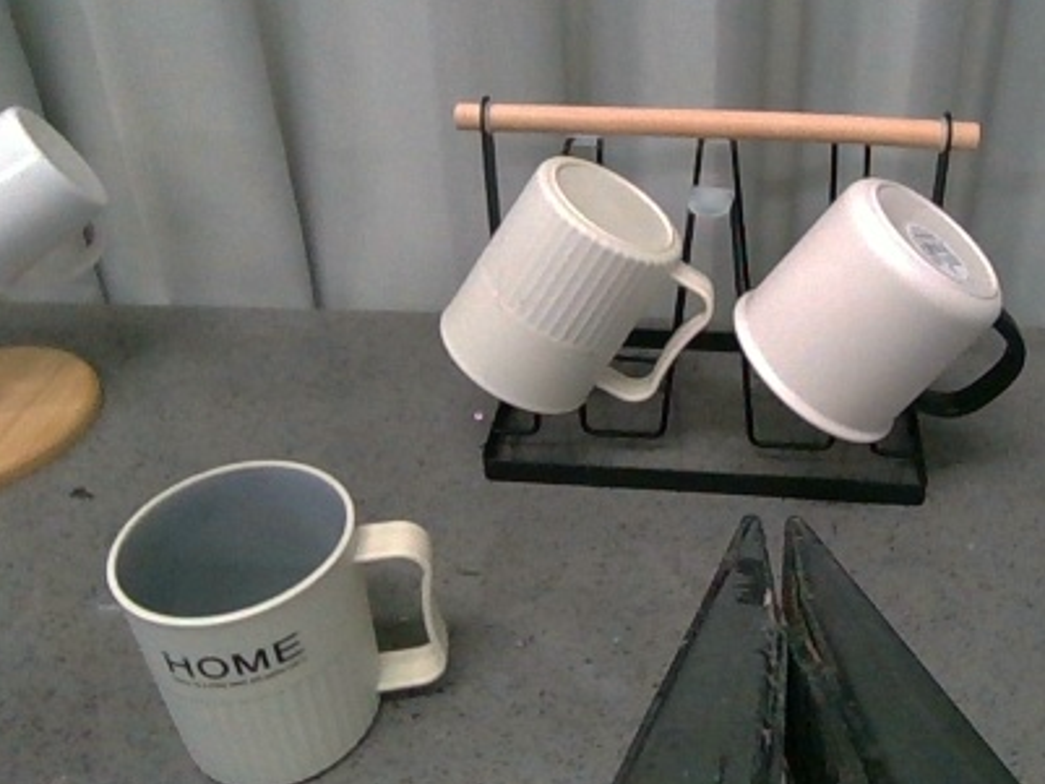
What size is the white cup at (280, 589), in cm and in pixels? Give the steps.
Physical size ≈ 11.9 cm
Opposite edges: (223, 467), (356, 747)
Size in the image = √((356 - 223)² + (747 - 467)²) = 310 px
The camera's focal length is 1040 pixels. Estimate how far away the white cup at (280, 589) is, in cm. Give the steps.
Depth = focal length · physical size / size in the image = 1040 · 11.9 / 310 = 39.9 cm
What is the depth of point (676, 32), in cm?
58.8
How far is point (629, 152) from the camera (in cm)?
54.4
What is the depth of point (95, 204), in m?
0.534
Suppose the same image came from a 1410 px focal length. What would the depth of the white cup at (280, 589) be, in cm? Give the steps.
Depth = focal length · physical size / size in the image = 1410 · 11.9 / 310 = 54.1 cm
